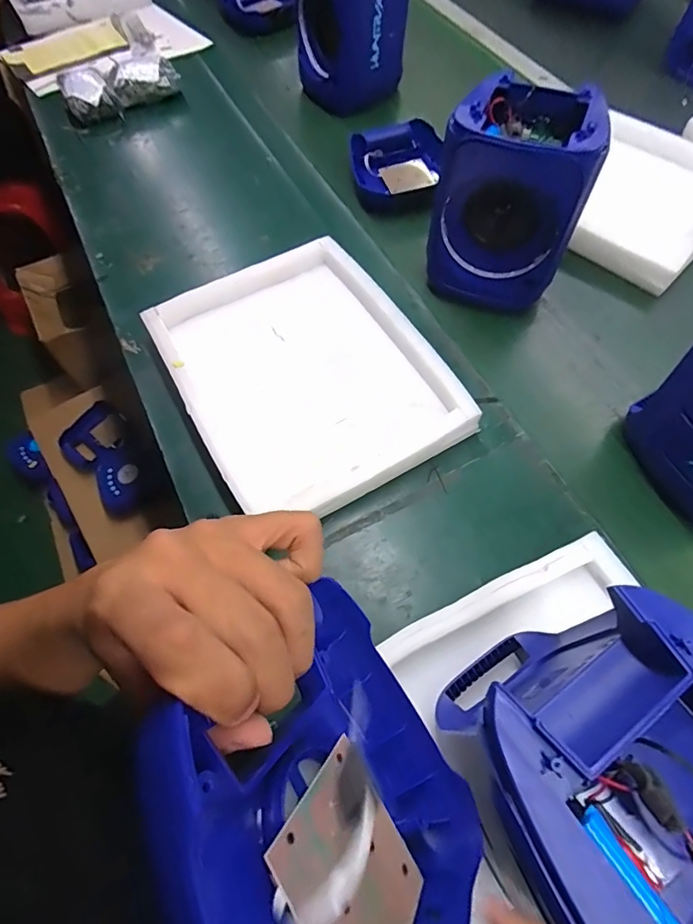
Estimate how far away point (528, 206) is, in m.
0.542
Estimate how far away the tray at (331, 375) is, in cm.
58.9
